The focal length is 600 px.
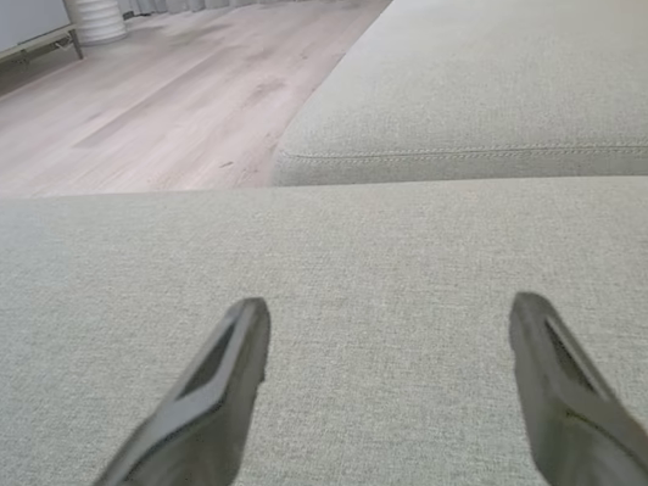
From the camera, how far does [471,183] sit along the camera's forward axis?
452 millimetres

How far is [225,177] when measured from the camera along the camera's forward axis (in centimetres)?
148.7

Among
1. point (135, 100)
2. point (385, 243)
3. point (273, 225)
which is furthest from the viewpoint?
point (135, 100)

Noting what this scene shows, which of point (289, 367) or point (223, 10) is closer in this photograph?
point (289, 367)

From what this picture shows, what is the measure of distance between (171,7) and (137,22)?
0.834ft

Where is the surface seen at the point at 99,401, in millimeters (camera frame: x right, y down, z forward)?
(-102, 73, 281)

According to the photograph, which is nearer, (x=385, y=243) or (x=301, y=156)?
(x=385, y=243)

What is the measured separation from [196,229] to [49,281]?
0.315 feet

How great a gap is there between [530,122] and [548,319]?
0.537 meters

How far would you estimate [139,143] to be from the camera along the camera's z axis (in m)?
1.793

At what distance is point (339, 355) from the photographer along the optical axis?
276mm

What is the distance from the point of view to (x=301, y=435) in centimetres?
24.2

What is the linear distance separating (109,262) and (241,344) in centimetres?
32.3

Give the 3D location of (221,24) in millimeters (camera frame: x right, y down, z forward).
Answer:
(-547, -1171, 3340)

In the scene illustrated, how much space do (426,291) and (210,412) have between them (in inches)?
9.29

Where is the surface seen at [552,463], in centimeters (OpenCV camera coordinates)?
(3.2, 3.1, 8.0)

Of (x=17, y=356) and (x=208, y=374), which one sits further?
(x=17, y=356)

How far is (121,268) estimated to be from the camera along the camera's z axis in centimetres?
38.5

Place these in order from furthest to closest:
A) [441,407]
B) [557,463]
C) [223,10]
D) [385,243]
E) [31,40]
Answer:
1. [223,10]
2. [31,40]
3. [385,243]
4. [441,407]
5. [557,463]

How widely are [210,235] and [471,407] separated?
230 millimetres

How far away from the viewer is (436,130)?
0.613 meters

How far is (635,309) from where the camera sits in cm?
27.2

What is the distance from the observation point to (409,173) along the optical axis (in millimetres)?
608
